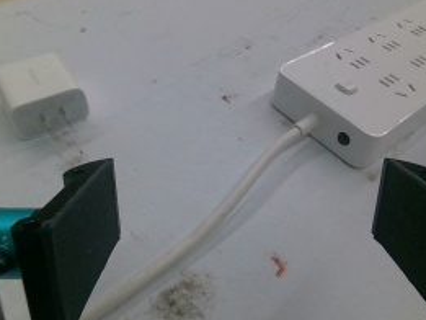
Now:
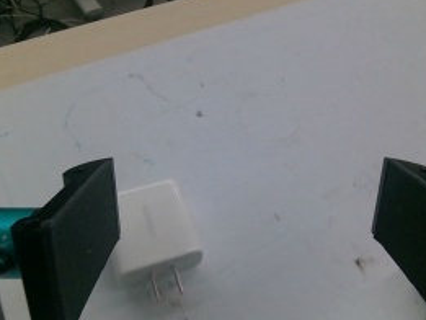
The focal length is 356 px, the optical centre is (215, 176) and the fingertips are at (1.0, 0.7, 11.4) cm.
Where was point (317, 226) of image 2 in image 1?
[189, 81]
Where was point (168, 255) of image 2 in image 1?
[53, 93]
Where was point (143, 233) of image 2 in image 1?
[30, 84]
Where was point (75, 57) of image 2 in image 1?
out of view
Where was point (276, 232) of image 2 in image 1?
[154, 90]
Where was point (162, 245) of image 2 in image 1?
[47, 89]
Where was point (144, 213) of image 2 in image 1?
[30, 73]
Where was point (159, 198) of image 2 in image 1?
[42, 64]
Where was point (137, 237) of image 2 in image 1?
[25, 87]
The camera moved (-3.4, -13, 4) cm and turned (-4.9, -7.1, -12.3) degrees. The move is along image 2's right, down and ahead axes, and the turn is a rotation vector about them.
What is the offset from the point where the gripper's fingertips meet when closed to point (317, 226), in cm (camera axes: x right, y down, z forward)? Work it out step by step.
Match in image 1: (189, 81)
Lens distortion: small
Without the rotation = (189, 81) rotated by (4.9, 7.1, 12.3) degrees = (258, 49)
Parallax in y = 49 − 226 = -177 px
Pixels from centre = 49 − 176 = -127 px
Depth = (focal length × move down − pixels from centre × move ahead) ÷ parallax = (356 × (-13) − (-127) × 4) ÷ (-177) = (-4628 − (-508)) ÷ (-177) = -4120 ÷ (-177) = 23.3 cm
Right of the camera = (x − centre x) × depth ÷ focal length = (317 − 215) × 23.3 ÷ 356 = 6.7 cm
Down from the camera = (y − centre y) × depth ÷ focal length = (226 − 176) × 23.3 ÷ 356 = 3.3 cm
Offset = (right, down, depth) − fingertips = (6.7, 3.3, 23.3) − (1.0, 0.7, 11.4) = (5.7, 2.6, 11.9) cm
Between the fingers? no
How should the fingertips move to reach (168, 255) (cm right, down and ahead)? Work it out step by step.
Match in image 1: (53, 93)
Lens distortion: small
Without the rotation = (53, 93) rotated by (4.9, 7.1, 12.3) degrees = (124, 37)
Parallax in y = 37 − 255 = -218 px
Pixels from centre = 37 − 176 = -139 px
Depth = (focal length × move down − pixels from centre × move ahead) ÷ parallax = (356 × (-13) − (-139) × 4) ÷ (-218) = (-4628 − (-556)) ÷ (-218) = -4072 ÷ (-218) = 18.7 cm
Right of the camera = (x − centre x) × depth ÷ focal length = (168 − 215) × 18.7 ÷ 356 = -2.5 cm
Down from the camera = (y − centre y) × depth ÷ focal length = (255 − 176) × 18.7 ÷ 356 = 4.1 cm
Offset = (right, down, depth) − fingertips = (-2.5, 4.1, 18.7) − (1.0, 0.7, 11.4) = (-3.5, 3.4, 7.3) cm
Between the fingers? no
